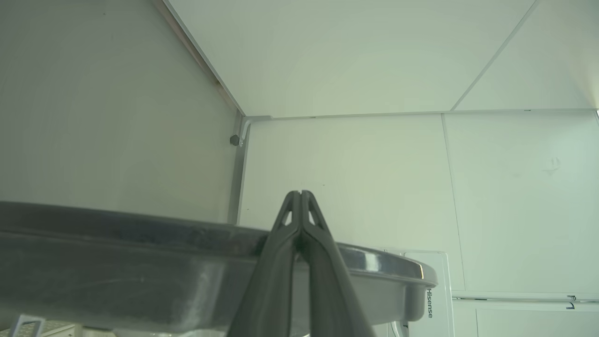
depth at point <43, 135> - 46.6 cm.
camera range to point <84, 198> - 54.9 cm.
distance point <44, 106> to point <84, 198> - 22.6 cm.
